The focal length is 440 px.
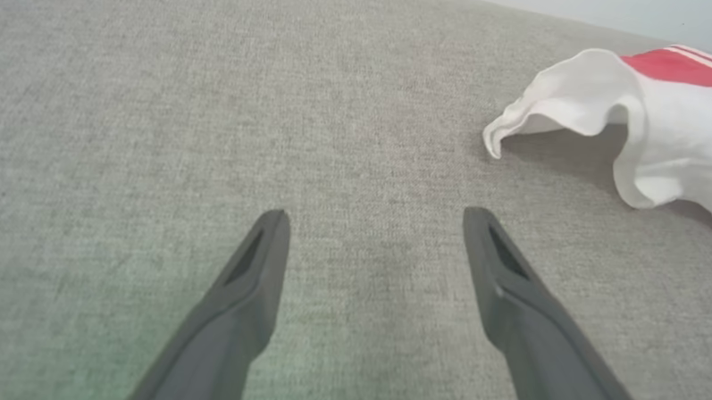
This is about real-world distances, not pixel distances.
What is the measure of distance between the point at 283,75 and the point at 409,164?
7.1 centimetres

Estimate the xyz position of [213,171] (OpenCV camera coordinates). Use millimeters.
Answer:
(-49, -10, 155)

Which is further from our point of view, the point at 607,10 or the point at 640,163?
the point at 607,10

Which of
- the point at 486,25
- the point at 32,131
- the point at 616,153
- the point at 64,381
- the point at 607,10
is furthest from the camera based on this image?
the point at 607,10

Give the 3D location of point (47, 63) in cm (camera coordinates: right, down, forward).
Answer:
(-12.5, -5.5, 17.7)

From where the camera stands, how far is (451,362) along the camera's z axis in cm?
12.8

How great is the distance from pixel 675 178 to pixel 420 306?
0.375 ft

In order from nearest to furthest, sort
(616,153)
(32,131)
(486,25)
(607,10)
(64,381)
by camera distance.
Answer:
(64,381) < (32,131) < (616,153) < (486,25) < (607,10)

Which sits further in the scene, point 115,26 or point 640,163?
point 115,26

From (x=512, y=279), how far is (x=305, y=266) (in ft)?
0.235

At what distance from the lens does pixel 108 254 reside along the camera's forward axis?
0.132 meters

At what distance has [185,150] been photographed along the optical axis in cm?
15.8

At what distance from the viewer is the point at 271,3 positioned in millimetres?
234

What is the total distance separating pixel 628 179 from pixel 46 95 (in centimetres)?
22.6

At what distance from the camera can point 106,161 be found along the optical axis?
0.497 ft

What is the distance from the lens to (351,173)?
0.163m

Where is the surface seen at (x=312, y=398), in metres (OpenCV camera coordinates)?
(-0.011, 0.050, 0.119)

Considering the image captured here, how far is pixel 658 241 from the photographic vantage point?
16.7cm

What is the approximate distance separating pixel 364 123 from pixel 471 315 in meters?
0.086

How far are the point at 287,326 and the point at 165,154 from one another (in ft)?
0.246

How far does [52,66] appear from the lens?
0.176 meters

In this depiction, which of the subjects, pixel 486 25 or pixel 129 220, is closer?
pixel 129 220

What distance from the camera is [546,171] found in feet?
0.591
